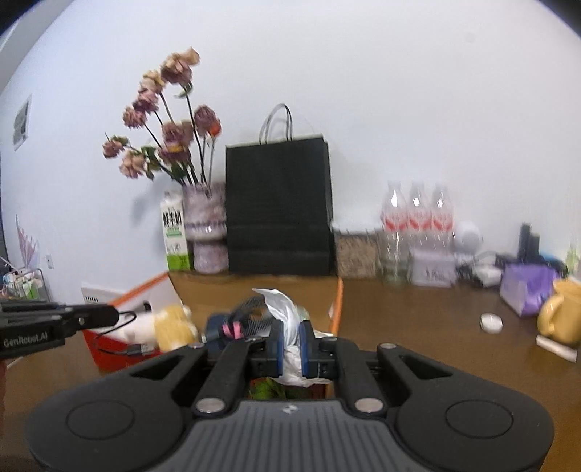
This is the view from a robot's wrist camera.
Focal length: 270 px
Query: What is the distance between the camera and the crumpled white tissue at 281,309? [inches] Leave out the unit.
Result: 6
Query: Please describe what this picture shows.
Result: A black gripper holds a crumpled white piece of material over a brown table, with an open box of items, a vase of flowers, a black bag and clear bottles beyond it.
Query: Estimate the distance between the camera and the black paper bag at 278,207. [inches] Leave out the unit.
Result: 24
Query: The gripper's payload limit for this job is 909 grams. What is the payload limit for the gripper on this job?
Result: The payload limit is 909 grams.
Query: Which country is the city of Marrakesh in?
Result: Marrakesh is in Morocco.
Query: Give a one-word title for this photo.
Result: Tabletop
